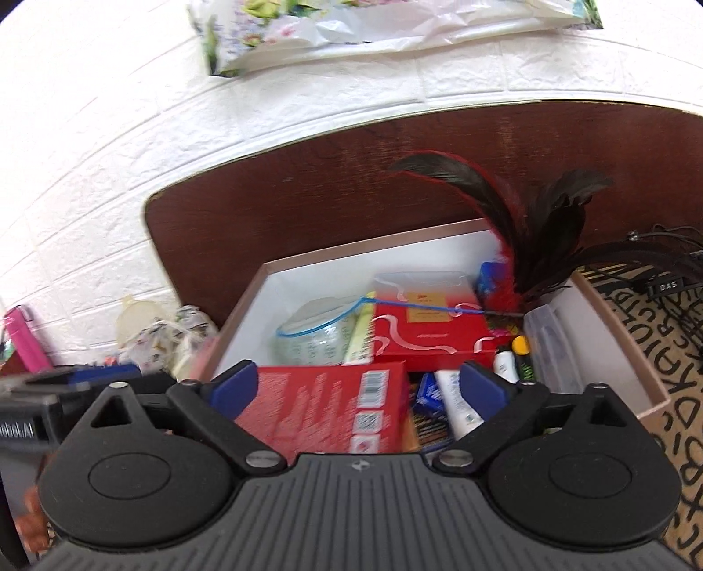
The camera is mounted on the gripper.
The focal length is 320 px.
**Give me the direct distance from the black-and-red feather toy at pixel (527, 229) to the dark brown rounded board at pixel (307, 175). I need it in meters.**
0.229

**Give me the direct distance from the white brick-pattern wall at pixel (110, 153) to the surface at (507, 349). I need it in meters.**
0.532

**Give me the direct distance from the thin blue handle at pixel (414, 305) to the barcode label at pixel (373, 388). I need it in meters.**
0.117

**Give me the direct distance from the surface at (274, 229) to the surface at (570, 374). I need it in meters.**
0.332

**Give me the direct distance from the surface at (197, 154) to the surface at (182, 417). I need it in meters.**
0.364

